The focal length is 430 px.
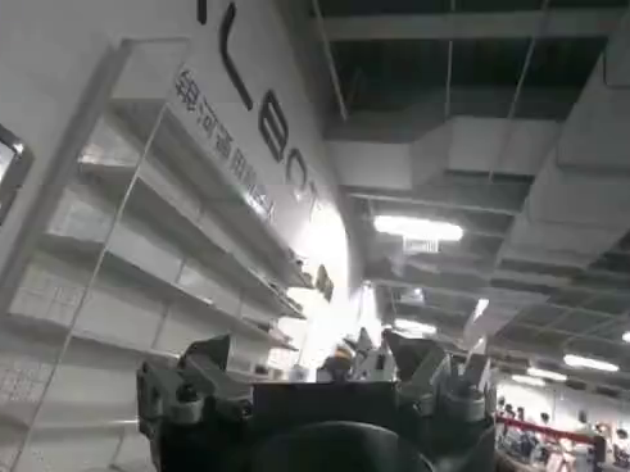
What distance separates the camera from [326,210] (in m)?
6.11

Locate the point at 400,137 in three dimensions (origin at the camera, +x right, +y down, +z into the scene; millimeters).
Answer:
(1051, -1202, 5306)

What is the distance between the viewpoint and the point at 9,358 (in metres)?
1.54

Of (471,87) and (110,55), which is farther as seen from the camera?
(471,87)

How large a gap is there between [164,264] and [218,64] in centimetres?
138.7

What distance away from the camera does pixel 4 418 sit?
4.934 feet

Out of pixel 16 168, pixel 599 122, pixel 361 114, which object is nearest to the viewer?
pixel 16 168

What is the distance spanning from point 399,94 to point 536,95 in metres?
1.59

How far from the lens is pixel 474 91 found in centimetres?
525.1

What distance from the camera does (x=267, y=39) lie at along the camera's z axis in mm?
3511

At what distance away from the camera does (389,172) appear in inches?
232.18

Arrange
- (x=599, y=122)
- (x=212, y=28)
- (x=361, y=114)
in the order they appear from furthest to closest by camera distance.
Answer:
1. (x=361, y=114)
2. (x=599, y=122)
3. (x=212, y=28)

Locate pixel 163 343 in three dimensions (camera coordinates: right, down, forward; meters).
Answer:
(-0.939, 0.663, 2.572)

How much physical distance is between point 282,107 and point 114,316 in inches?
103.15

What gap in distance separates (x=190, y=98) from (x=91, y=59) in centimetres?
80.0

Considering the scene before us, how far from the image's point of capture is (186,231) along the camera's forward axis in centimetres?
233.5

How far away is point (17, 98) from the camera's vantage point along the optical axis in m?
1.53

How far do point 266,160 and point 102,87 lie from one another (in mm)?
2081

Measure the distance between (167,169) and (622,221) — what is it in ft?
18.57

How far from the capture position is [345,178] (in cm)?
642.7

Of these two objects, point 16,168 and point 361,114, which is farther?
point 361,114

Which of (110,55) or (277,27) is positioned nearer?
(110,55)

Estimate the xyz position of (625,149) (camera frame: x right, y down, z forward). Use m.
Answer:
(3.038, -0.845, 4.296)
